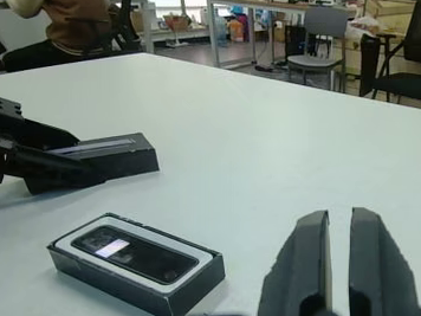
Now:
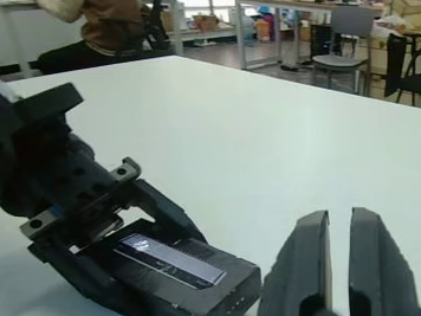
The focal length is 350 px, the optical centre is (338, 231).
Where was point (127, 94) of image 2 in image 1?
[94, 90]
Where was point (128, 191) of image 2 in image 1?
moved
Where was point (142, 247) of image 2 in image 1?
moved
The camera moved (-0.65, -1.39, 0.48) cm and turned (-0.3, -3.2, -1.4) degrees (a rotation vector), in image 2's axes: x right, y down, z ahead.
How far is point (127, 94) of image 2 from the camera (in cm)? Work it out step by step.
Match in image 1: (94, 90)
Lens distortion: small
Corrected for the turn = (94, 90) rotated by (0.3, 3.2, 1.4) degrees = (125, 87)
Disparity in y = 87 - 94 = -7 px, too small to triangulate
Depth by eye ≈ 61.7 cm
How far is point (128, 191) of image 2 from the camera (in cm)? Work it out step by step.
Match in image 1: it moved, so can't triangulate
Depth by eye ≈ 23.8 cm
